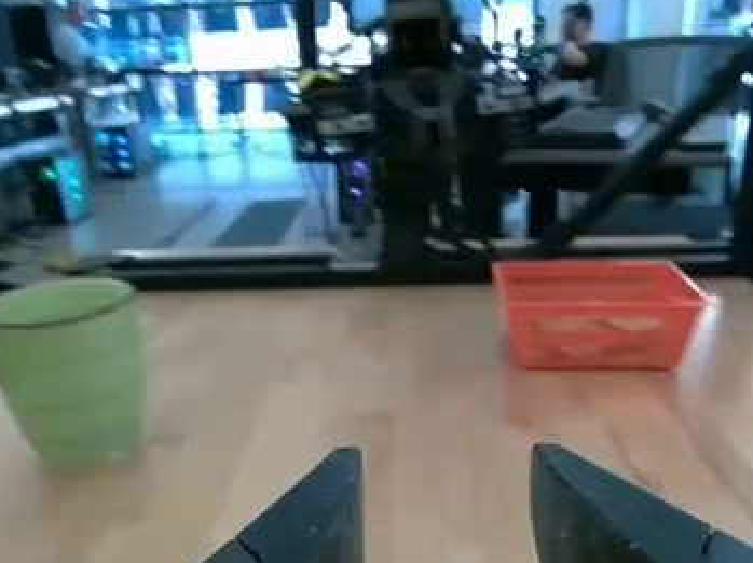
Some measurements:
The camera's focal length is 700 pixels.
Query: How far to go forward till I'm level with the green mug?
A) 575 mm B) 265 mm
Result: B
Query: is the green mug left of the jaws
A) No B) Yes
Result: B
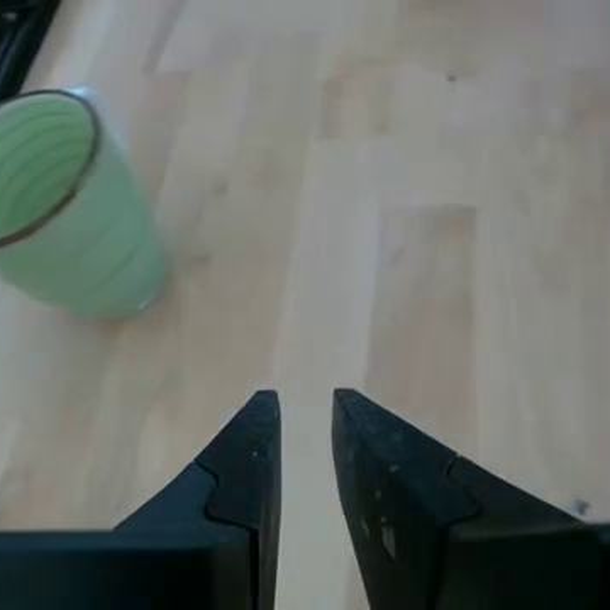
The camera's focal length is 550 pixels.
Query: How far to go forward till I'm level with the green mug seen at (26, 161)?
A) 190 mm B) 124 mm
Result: A
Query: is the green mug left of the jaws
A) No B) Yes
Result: B
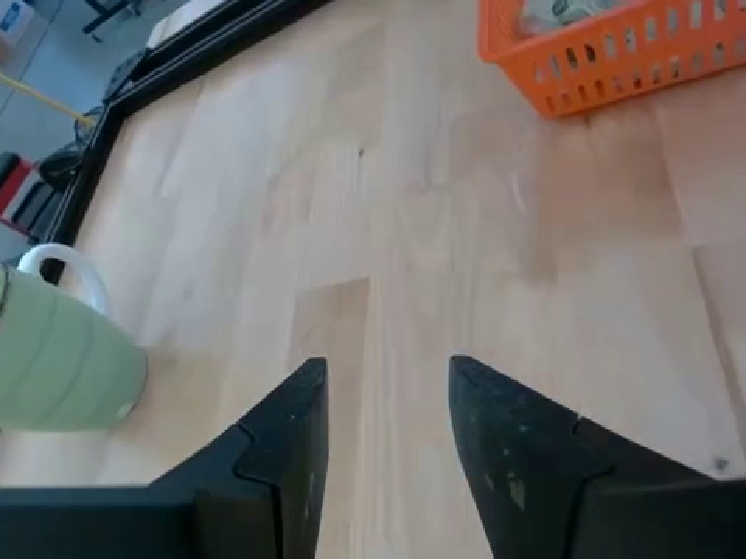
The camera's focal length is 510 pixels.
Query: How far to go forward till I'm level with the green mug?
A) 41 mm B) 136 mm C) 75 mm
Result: B
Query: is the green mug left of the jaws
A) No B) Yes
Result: B
